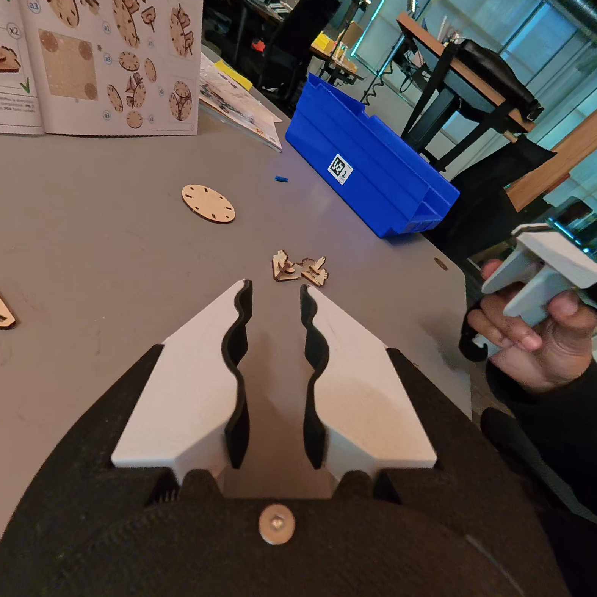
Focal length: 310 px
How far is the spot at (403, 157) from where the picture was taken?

0.65 metres

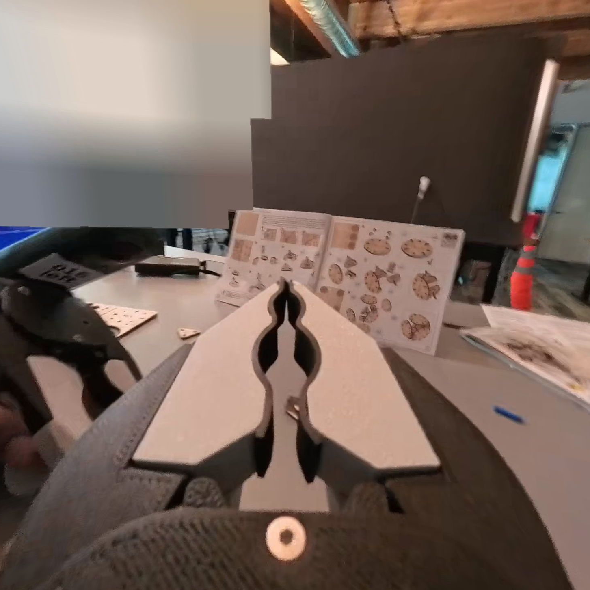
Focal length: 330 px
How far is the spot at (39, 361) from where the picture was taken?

0.18 metres

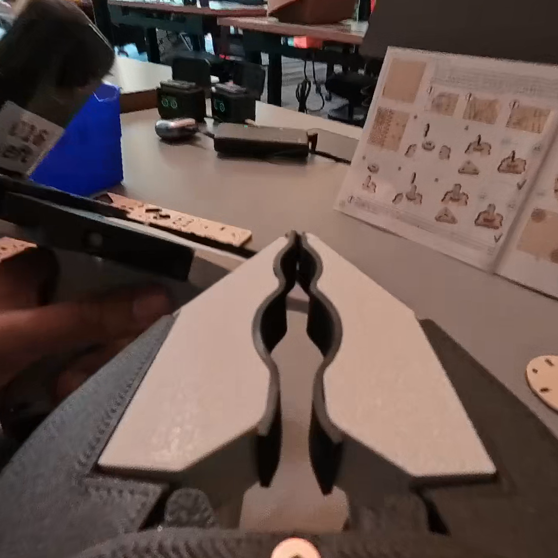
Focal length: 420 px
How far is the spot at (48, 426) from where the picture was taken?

0.07 metres

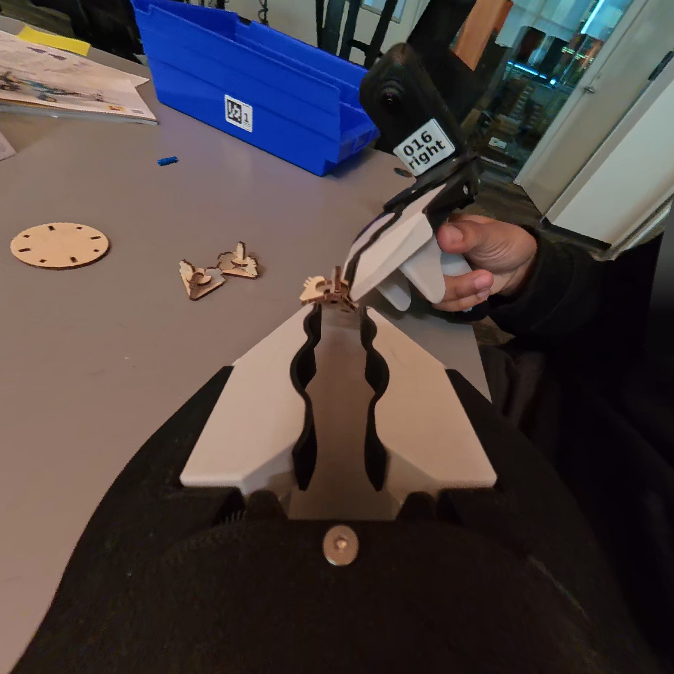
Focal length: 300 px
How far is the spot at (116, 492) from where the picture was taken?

0.06 metres

